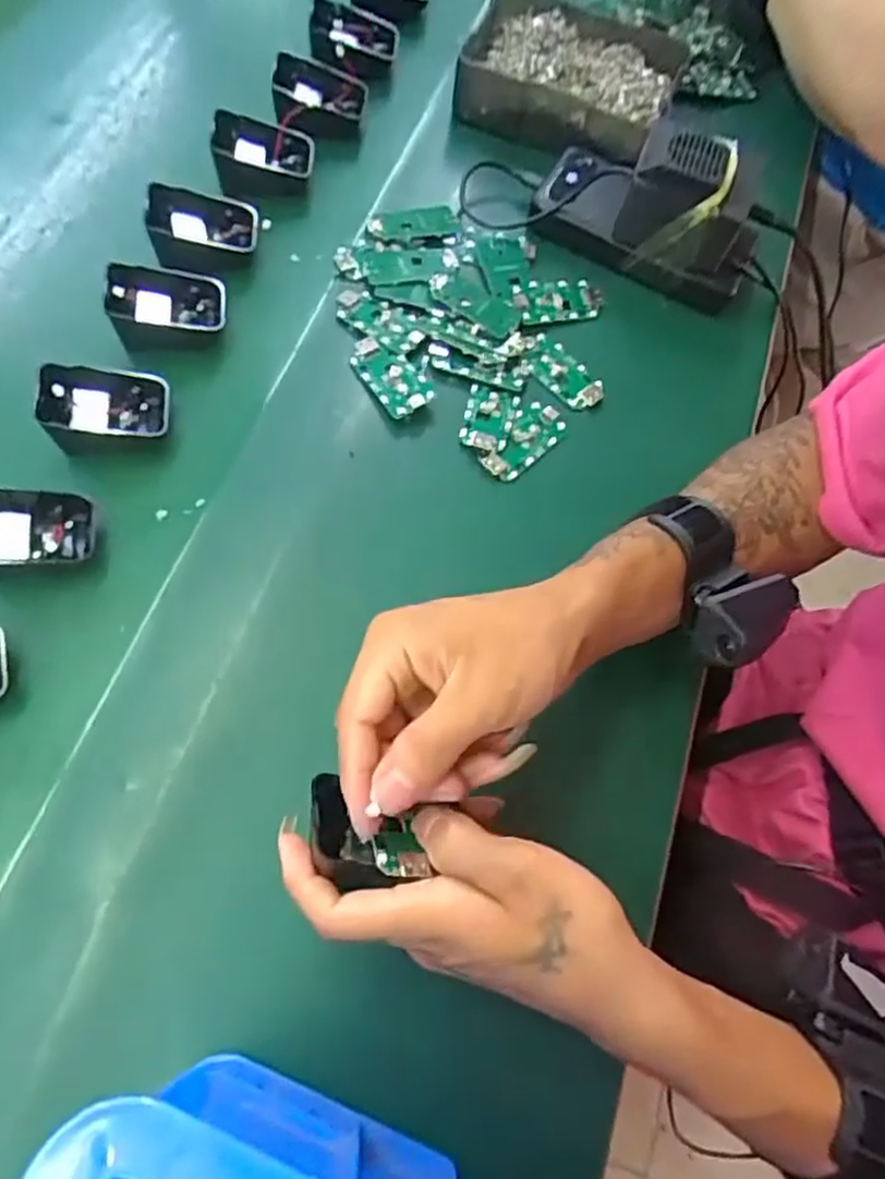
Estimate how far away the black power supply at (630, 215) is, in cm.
51.1
